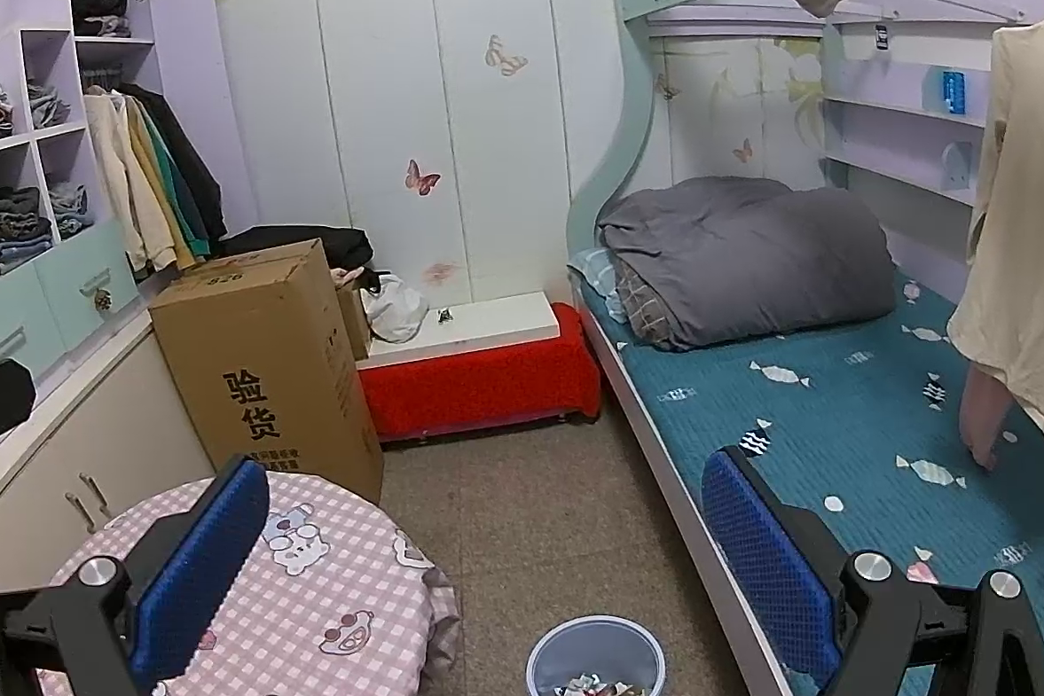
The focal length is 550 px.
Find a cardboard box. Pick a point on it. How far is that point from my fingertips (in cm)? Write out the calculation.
Where the fingertips would meet: at (491, 451), depth ≈ 12.9 cm
Cardboard box: at (351, 304), depth ≈ 171.7 cm
Ahead = object depth − fingertip depth = 171.7 − 12.9 = 158.8 cm
Right of the fingertips ≈ -43.3 cm
Down from the fingertips ≈ -2.4 cm
Total distance = √(ahead² + right² + down²) = √(158.8² + (-43.3)² + (-2.4)²) = 164.6 cm
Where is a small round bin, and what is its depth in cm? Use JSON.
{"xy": [617, 648], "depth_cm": 90.1}
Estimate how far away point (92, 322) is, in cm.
114.3
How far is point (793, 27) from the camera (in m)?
1.71
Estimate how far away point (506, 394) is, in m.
1.82
